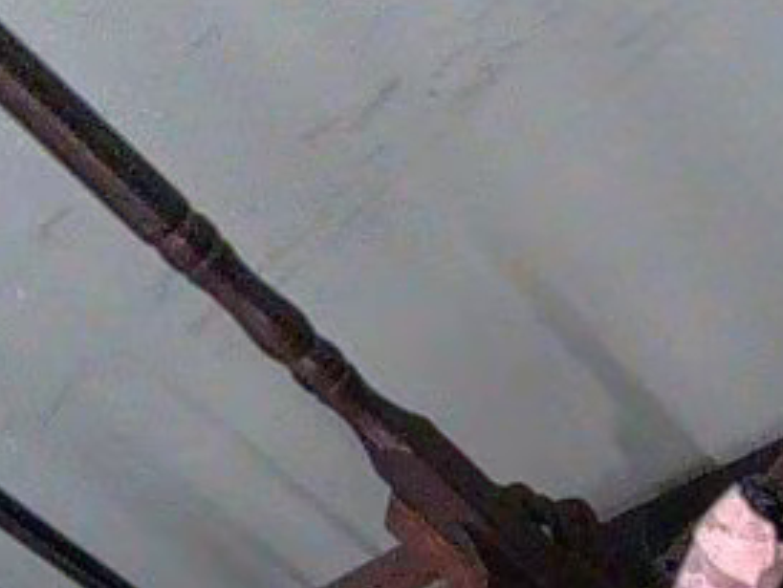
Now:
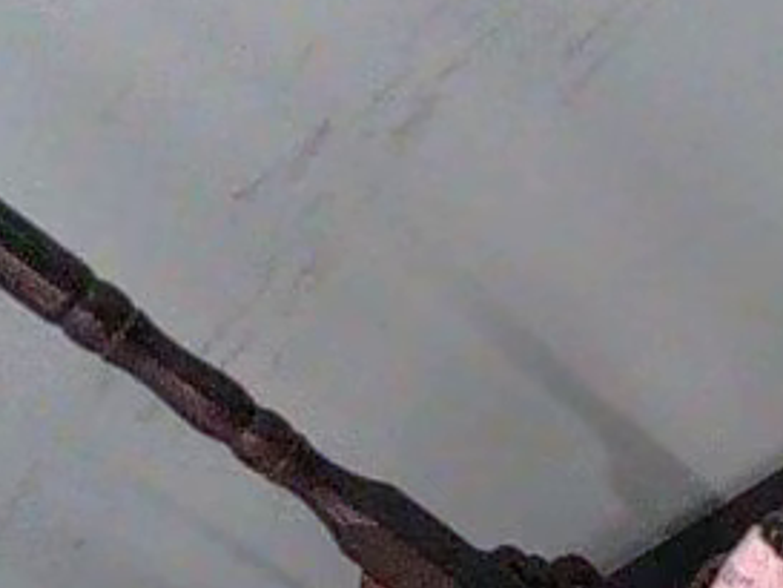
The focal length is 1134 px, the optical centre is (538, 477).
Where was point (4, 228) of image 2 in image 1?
[119, 158]
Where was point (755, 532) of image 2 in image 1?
[735, 489]
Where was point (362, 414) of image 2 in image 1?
[395, 349]
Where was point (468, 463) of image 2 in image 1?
[487, 404]
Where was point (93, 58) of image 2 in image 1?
out of view
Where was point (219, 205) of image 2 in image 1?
[287, 143]
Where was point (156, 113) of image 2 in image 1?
[240, 53]
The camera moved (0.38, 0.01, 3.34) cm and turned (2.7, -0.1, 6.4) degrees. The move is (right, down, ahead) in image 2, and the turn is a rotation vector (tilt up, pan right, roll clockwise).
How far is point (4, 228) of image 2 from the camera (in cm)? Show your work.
In image 1: (119, 158)
Lens distortion: small
Without the rotation = (119, 158) rotated by (-2.7, 0.1, -6.4) degrees = (96, 263)
Shift in x = 96 - 4 = 92 px
Pixels from centre = 96 - 538 = -442 px
Depth = (focal length * move right - pixels from centre * move ahead) / shift = (1134 * 0.38 - (-442) * 3.34) / 92 = (430.92 - (-1476.28)) / 92 = 1907.2 / 92 = 20.7 cm
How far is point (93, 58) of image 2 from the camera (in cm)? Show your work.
In image 1: out of view, so can't triangulate
Depth by eye: about 30.9 cm
